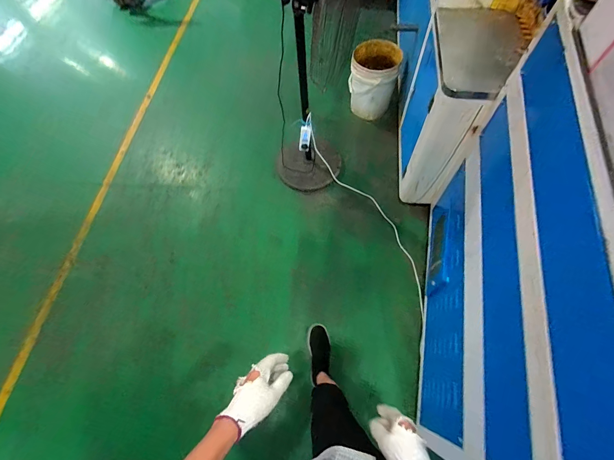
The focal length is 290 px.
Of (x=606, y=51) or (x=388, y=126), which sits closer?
(x=606, y=51)

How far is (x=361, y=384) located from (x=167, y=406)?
0.852 meters

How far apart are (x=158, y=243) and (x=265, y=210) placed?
64.4 centimetres

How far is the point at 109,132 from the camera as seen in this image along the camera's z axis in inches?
81.53

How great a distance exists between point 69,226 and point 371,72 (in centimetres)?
236.6

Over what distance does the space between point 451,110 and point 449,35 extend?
33.8 centimetres

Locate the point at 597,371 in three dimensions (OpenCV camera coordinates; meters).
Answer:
(0.432, 0.211, 0.431)

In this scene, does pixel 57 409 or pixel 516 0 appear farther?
pixel 57 409

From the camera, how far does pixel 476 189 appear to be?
1.014 m

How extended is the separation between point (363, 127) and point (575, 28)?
1.198 metres

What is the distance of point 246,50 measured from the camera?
239.9 cm

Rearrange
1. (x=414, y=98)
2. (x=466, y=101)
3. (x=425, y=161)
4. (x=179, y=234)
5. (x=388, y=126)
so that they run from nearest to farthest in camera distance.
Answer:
(x=466, y=101) < (x=425, y=161) < (x=414, y=98) < (x=179, y=234) < (x=388, y=126)

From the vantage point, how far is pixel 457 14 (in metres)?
1.197

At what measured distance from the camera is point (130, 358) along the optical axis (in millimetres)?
1404

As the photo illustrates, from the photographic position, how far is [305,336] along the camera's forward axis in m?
1.397

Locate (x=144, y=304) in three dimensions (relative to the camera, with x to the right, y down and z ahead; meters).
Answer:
(-0.853, 0.393, 1.519)

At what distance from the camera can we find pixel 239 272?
1521 mm

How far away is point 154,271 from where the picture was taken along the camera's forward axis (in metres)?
1.597

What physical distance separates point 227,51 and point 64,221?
71.34 inches

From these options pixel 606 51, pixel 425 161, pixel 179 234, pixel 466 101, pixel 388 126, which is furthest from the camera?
pixel 388 126

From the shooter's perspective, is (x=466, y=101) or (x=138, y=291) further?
(x=138, y=291)

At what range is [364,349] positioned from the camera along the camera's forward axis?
52.81 inches

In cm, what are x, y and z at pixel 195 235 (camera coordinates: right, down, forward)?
(-64.1, 3.0, 166.0)
